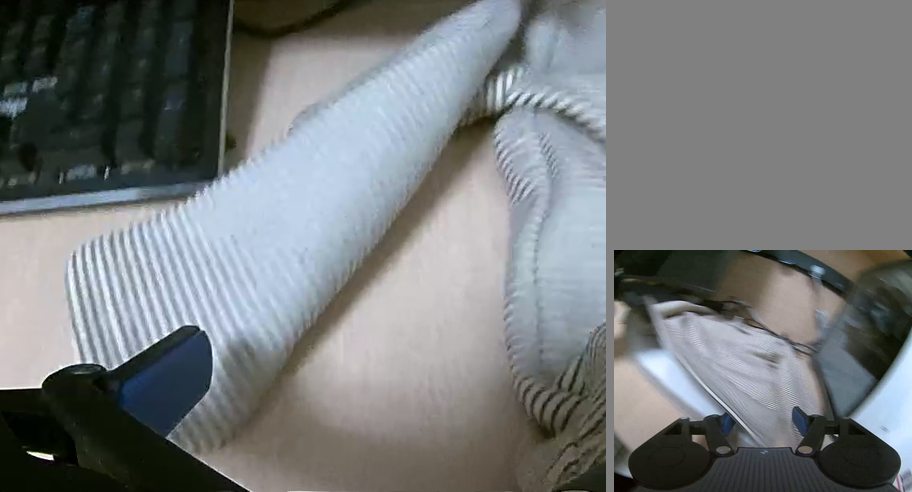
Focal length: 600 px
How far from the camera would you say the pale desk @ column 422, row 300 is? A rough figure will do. 21 centimeters.
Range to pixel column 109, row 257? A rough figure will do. 19 centimeters.
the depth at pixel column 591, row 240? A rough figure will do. 19 centimeters.
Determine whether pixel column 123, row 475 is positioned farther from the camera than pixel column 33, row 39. No.
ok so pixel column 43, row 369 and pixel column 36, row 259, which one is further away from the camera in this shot Pixel column 36, row 259.
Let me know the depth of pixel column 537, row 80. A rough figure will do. 24 centimeters.
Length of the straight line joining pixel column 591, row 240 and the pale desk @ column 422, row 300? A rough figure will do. 6 centimeters.
